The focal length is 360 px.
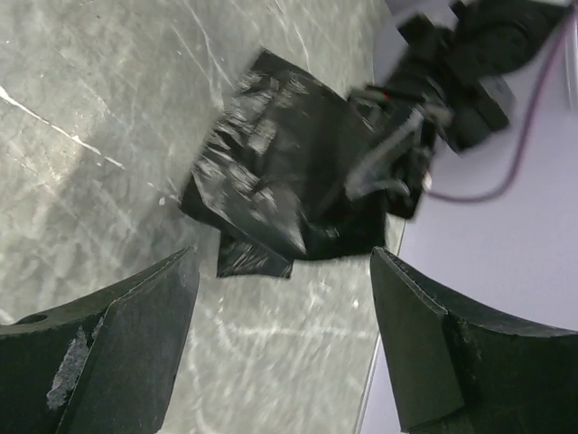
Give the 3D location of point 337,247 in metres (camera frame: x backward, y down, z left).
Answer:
(-0.246, 0.022, -0.029)

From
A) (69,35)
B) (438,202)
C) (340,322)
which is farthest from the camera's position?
(438,202)

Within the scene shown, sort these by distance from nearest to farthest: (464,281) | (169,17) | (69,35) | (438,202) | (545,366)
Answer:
(545,366) < (69,35) < (169,17) < (464,281) < (438,202)

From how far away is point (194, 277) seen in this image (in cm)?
14.7

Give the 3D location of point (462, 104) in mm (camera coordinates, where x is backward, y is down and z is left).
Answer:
(-325, -102, -154)

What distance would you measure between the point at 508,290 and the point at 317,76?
1.460 ft

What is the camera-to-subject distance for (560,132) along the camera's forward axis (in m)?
0.61

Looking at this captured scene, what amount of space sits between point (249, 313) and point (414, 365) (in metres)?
0.33

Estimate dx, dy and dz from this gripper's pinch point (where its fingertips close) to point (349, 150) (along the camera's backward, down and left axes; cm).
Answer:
(-9.2, -6.2, -4.2)

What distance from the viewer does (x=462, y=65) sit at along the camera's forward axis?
284 millimetres

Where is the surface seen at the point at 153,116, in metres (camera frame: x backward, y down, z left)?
(-0.319, -0.089, 0.129)

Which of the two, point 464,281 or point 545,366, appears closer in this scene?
point 545,366

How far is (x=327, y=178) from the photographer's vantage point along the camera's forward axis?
23.9 centimetres

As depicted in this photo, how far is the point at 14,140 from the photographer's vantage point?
246 millimetres

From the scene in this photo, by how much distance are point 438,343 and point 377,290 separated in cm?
6.0

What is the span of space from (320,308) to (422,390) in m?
0.42

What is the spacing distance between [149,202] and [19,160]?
9.9 cm

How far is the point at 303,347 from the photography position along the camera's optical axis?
0.47m

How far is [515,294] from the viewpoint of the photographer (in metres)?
0.55

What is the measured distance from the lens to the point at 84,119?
27.8cm

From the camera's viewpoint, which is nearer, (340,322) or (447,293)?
(447,293)

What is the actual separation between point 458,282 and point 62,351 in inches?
25.60

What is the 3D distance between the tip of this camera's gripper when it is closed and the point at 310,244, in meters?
0.09

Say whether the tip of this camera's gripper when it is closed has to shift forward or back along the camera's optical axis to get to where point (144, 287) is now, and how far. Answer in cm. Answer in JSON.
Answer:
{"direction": "back", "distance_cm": 4.8}

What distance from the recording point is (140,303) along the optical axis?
9.6 cm

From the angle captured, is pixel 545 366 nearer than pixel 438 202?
Yes

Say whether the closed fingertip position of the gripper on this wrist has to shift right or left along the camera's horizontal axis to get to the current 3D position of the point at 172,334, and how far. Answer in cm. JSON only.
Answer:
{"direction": "left", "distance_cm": 3.6}
